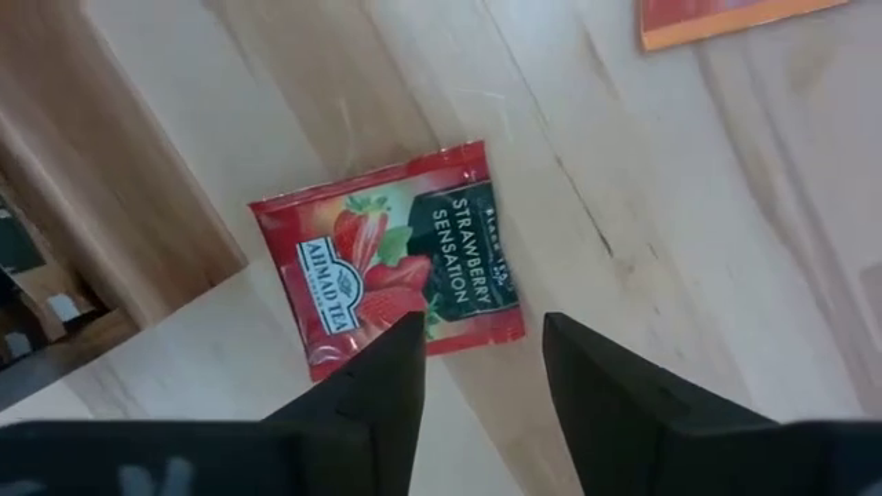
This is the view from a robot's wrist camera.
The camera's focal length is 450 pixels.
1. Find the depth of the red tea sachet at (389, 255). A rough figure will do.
144 mm
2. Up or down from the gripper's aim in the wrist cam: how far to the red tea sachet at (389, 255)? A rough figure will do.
up 4 mm
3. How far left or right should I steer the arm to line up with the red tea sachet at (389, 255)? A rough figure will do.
left 29 mm
